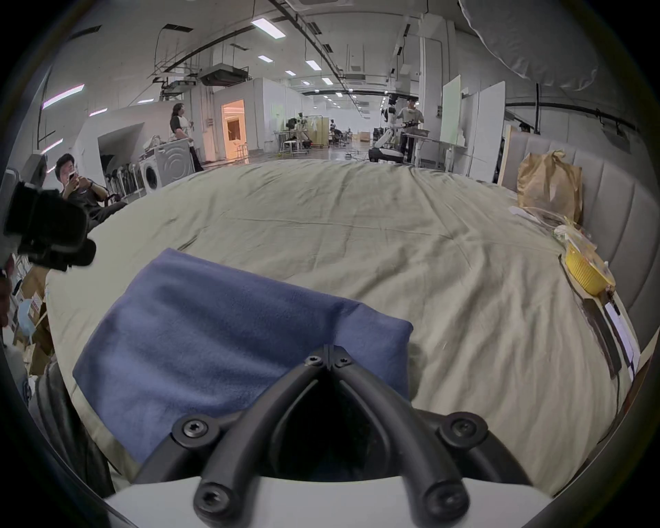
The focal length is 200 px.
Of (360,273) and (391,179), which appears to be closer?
(360,273)

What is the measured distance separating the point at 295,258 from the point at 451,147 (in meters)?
4.260

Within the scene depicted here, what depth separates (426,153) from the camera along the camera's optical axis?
13.663ft

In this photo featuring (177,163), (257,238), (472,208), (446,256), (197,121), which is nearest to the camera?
(446,256)

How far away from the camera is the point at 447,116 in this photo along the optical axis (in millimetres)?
2721

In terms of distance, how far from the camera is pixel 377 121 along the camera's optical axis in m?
5.378

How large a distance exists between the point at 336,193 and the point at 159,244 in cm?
36.9

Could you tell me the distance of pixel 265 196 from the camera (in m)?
0.407

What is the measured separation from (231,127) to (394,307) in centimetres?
838.8

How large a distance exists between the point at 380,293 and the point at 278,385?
0.133 meters

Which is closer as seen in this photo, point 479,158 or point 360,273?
point 360,273

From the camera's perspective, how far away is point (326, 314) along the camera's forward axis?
5.57 inches

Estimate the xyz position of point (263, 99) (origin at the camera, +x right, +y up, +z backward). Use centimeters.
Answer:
(-225.5, 556.2, -480.2)

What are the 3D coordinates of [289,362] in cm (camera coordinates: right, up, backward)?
(-2.8, -6.7, -12.0)

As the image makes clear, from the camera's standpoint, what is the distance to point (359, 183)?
1.636 ft

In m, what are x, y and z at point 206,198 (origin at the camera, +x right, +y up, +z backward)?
(-0.335, 0.179, -0.442)

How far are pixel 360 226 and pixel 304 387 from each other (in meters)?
0.250

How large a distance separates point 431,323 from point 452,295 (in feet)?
0.164

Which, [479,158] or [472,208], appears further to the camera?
[479,158]

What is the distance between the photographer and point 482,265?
21.4cm

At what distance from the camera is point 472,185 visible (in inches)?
24.96

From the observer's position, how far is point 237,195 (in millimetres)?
428

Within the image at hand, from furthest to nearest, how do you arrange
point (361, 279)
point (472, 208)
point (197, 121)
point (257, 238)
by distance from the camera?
point (197, 121)
point (472, 208)
point (257, 238)
point (361, 279)
